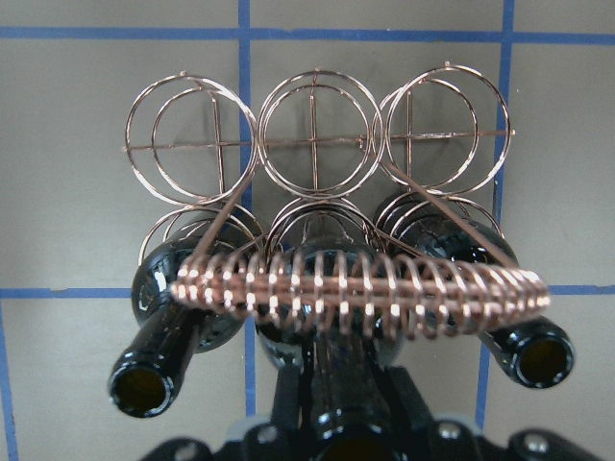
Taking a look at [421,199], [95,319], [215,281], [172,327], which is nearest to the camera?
[215,281]

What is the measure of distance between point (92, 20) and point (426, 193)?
0.320 meters

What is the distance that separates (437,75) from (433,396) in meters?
0.315

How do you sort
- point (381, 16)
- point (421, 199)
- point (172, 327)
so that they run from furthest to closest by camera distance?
point (381, 16), point (421, 199), point (172, 327)

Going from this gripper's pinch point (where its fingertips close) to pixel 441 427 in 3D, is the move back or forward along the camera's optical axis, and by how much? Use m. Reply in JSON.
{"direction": "back", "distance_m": 0.047}

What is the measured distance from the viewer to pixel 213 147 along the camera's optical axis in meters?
0.404

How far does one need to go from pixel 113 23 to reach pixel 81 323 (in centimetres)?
27.9

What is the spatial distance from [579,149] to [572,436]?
11.88 inches

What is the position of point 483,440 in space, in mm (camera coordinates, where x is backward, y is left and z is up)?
(-107, -41, -52)

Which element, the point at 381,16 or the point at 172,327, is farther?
the point at 381,16

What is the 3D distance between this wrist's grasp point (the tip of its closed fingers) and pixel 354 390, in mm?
39

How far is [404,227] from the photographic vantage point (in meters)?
0.316

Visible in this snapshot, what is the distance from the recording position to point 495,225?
0.415 m

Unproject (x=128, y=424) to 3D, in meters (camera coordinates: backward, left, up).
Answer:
(-0.451, 0.188, -0.200)

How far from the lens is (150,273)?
261mm

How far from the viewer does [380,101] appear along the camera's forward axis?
0.402 meters

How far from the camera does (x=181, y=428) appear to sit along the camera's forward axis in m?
0.454

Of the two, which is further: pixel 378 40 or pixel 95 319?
pixel 95 319

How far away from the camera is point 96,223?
414 millimetres

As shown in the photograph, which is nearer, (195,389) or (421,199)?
(421,199)

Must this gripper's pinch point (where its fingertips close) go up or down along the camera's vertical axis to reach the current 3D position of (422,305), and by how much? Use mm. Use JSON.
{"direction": "up", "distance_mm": 42}

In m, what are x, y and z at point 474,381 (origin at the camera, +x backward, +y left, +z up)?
(-0.454, -0.165, -0.158)

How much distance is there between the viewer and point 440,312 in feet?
0.339

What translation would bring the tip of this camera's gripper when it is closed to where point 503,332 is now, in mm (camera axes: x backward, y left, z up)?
(-35, -72, 14)

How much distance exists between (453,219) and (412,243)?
1.22 inches

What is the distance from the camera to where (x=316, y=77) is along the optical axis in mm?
395

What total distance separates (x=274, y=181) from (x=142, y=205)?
12.4 cm
